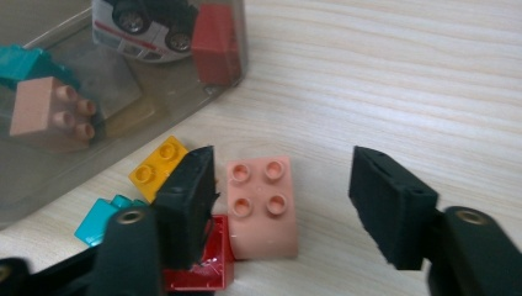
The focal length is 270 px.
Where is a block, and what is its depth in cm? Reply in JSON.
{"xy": [260, 199], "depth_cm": 12.7}
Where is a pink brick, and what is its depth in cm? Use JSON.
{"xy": [53, 112], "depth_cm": 13.1}
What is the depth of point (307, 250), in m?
0.137
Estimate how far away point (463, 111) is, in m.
0.151
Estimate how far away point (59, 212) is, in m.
0.158
